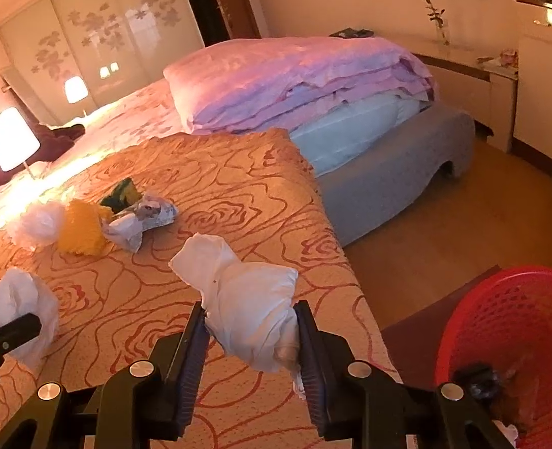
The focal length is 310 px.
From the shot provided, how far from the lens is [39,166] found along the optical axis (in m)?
1.199

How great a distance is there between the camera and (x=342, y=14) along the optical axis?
2414 millimetres

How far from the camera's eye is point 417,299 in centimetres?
83.2

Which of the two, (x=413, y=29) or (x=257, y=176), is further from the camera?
(x=413, y=29)

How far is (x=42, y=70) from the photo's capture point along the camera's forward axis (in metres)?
2.569

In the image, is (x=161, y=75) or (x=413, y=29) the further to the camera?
(x=161, y=75)

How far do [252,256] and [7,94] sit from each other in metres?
3.582

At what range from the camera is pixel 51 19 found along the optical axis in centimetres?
231.3

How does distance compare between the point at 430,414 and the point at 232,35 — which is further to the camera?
the point at 232,35

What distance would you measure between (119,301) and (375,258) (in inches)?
34.32

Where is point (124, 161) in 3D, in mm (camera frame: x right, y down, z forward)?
(-290, -124, 545)

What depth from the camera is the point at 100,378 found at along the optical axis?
0.180m

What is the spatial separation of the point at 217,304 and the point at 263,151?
0.303 metres

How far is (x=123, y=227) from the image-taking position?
265mm

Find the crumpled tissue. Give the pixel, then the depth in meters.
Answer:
[249,313], 0.104 meters

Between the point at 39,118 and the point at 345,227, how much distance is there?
367.8cm

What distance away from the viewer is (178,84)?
113.2cm

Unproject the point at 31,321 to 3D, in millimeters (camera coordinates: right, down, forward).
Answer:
(-173, 68, 165)
